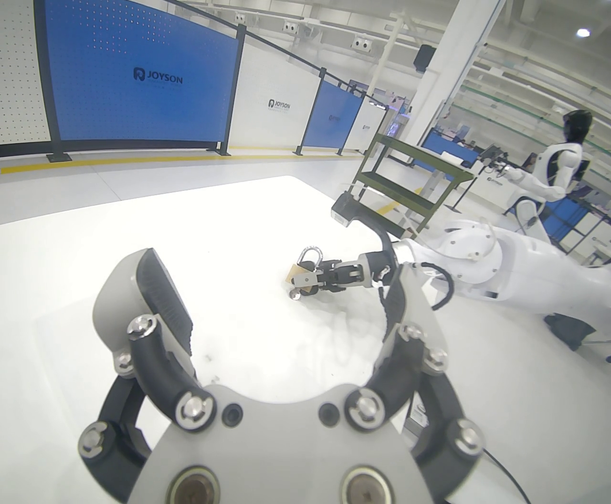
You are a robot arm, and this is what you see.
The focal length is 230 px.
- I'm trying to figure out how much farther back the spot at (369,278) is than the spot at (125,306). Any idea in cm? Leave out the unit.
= 24.5
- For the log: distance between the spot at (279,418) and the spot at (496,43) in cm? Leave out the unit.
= 602.6
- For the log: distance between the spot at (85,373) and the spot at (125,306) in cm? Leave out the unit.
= 21.3
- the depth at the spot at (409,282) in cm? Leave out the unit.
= 10.4
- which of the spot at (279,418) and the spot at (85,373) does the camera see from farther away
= spot at (85,373)
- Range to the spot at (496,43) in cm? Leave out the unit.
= 337.4
